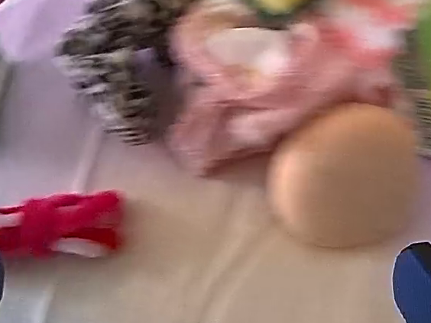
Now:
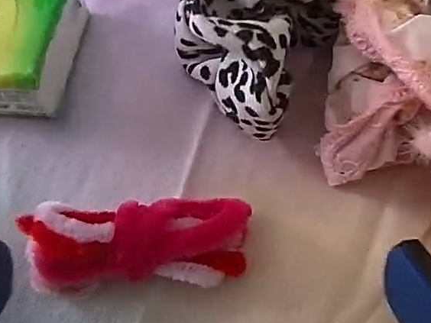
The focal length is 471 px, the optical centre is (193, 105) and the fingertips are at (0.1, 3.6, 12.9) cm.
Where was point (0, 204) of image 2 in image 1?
out of view
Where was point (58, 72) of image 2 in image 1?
out of view
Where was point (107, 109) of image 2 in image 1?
[25, 133]
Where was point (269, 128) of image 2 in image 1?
[139, 133]
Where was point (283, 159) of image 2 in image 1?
[159, 157]
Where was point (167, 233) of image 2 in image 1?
[57, 215]
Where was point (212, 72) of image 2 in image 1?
[97, 96]
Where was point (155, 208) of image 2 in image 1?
[51, 200]
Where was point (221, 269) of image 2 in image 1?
[103, 243]
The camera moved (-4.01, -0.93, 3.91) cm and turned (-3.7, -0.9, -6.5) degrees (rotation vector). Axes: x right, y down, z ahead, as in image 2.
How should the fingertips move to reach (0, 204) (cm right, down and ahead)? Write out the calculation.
Match in image 1: out of view, so can't triangulate
Depth by eye ≈ 13.5 cm
Right of the camera ≈ -6.0 cm
Down from the camera ≈ 3.0 cm
Offset = (right, down, depth) - fingertips = (-6.0, 3.0, 13.5) - (0.1, 3.6, 12.9) = (-6.1, -0.6, 0.6) cm
Would the fingertips close on that exact spot? no
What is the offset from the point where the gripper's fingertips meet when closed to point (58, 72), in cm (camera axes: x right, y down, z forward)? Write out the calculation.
Match in image 1: out of view, so can't triangulate
Depth by eye ≈ 14.5 cm
Right of the camera ≈ -4.3 cm
Down from the camera ≈ -1.1 cm
Offset = (right, down, depth) - fingertips = (-4.3, -1.1, 14.5) - (0.1, 3.6, 12.9) = (-4.4, -4.7, 1.6) cm
Would the fingertips close on that exact spot? no
